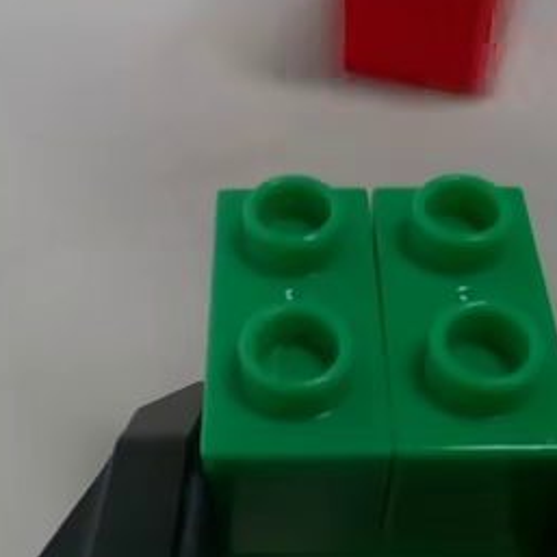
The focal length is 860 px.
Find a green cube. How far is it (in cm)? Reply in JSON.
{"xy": [298, 425], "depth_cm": 7.3}
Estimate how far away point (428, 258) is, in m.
0.084
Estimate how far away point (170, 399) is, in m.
0.089
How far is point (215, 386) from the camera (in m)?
0.076
